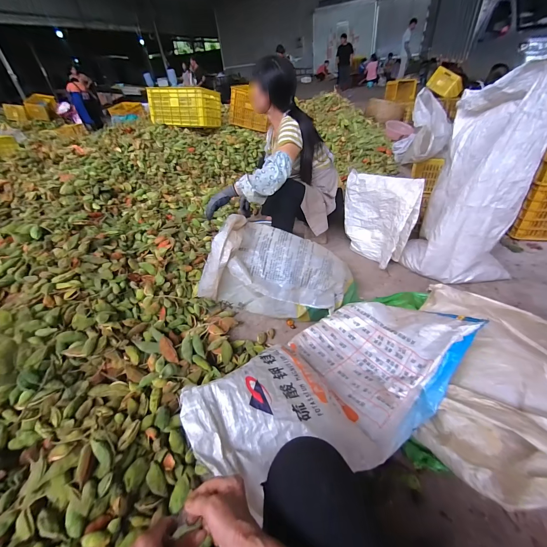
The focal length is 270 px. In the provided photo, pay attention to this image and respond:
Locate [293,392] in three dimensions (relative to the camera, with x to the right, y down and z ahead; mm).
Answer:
(50, 299, 676)

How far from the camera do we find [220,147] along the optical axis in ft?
8.572

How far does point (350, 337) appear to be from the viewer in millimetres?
973

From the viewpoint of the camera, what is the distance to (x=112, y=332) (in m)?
0.986

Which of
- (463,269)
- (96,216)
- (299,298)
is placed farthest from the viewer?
(96,216)

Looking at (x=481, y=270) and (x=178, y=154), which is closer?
(x=481, y=270)

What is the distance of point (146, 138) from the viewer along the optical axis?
2.390 meters

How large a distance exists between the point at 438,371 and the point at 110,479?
35.52 inches

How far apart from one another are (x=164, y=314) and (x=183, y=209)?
1.043 meters

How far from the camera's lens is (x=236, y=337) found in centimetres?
112.4

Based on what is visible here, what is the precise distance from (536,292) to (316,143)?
1217 millimetres

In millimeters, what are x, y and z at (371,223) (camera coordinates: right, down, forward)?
(518, -265, 1416)

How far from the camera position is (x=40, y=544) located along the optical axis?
0.587 m

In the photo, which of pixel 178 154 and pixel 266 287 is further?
pixel 178 154

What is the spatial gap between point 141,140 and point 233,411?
2.574 m

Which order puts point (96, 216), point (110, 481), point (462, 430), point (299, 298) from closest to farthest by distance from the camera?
point (110, 481), point (462, 430), point (299, 298), point (96, 216)

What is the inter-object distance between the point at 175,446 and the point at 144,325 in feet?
1.574

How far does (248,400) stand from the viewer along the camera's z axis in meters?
0.613

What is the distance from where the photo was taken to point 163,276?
4.303 ft

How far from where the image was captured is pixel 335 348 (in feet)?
3.119

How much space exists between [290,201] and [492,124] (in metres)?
0.855

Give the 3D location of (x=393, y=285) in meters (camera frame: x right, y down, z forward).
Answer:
(0.595, 0.059, 1.331)

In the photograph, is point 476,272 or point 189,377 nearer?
point 189,377
